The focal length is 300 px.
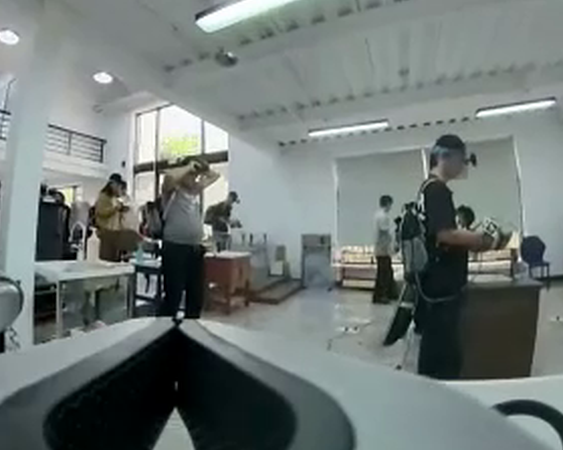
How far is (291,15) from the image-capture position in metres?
2.325

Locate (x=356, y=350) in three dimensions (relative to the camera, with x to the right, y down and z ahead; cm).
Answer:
(71.8, 115.1, 292.1)

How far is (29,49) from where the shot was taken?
1.475 metres

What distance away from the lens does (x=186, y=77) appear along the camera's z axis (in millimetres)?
2941

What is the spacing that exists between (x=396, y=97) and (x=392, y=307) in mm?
2834

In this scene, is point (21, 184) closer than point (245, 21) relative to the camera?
Yes

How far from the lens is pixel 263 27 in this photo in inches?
97.01

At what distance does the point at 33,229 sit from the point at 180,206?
46.38 inches

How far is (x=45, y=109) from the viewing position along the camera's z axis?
1635 mm

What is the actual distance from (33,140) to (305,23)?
2502 mm

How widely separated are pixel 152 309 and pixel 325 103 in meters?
3.598

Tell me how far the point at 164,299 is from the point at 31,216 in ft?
4.250

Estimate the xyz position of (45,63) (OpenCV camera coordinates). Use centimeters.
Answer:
(-168.5, -118.1, 158.5)

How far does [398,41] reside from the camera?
9.372 ft

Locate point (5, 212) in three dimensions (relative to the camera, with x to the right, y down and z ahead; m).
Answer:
(-1.766, -0.012, 1.463)

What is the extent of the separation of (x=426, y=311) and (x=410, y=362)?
2.950 ft

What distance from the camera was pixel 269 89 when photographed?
3.800m

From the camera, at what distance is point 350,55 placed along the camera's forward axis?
10.141ft

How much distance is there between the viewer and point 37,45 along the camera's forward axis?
149.1 centimetres
